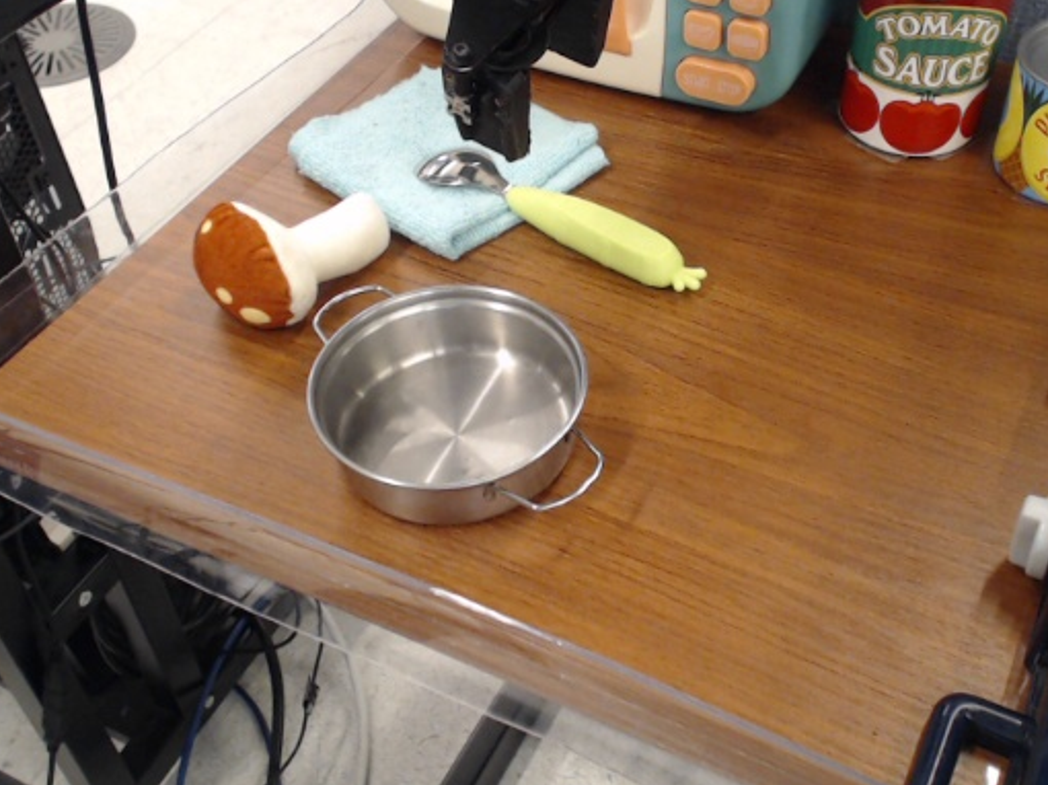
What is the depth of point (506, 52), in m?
0.436
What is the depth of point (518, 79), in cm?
42.8
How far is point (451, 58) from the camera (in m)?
0.409
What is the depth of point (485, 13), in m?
0.420
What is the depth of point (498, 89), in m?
0.425
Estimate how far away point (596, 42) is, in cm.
48.8
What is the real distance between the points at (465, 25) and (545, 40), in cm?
8.7
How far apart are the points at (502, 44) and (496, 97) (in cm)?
2.0
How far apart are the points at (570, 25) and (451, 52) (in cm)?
8.8
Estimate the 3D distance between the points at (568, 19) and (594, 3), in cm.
1.8
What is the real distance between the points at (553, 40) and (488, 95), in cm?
7.8
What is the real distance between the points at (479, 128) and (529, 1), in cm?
5.9
